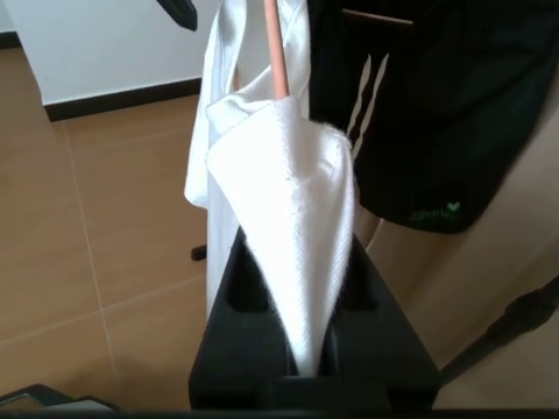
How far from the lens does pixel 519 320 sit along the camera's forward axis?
42.6 cm

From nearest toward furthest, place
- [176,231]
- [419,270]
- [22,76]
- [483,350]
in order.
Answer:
1. [483,350]
2. [419,270]
3. [176,231]
4. [22,76]

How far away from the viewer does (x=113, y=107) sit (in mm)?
1915

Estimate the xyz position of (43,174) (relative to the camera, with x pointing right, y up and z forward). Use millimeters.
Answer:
(-993, 149, 1517)

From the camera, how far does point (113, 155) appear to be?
5.456 ft

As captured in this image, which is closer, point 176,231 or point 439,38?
point 439,38

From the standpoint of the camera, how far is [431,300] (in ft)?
3.286

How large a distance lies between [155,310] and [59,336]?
288 millimetres

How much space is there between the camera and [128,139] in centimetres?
175.6

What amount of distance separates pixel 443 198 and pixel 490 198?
3.59 inches

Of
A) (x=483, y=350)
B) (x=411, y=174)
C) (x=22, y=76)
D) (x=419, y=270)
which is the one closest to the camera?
(x=483, y=350)

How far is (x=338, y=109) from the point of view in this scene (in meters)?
0.618

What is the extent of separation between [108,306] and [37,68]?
1.177 metres

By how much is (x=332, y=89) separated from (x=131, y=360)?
3.165 ft

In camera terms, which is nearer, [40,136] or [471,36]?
[471,36]

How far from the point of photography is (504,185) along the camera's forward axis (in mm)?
677

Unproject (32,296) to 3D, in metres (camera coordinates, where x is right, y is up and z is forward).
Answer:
(-0.801, -0.282, 1.159)

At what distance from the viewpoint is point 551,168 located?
0.594 meters

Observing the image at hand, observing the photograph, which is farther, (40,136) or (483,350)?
(40,136)

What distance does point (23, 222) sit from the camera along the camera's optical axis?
1.342 meters

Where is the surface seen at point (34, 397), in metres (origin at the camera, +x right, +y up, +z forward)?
(-0.544, -0.418, 0.791)

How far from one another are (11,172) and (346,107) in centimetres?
150.9

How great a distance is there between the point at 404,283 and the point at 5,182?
1.555m
